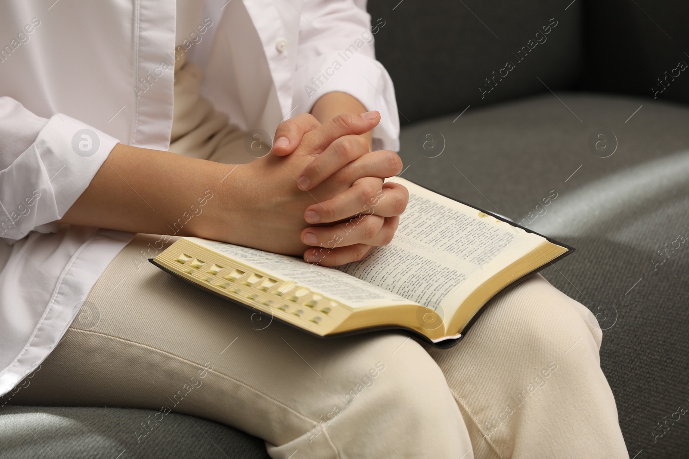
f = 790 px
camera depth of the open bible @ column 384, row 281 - 49 centimeters
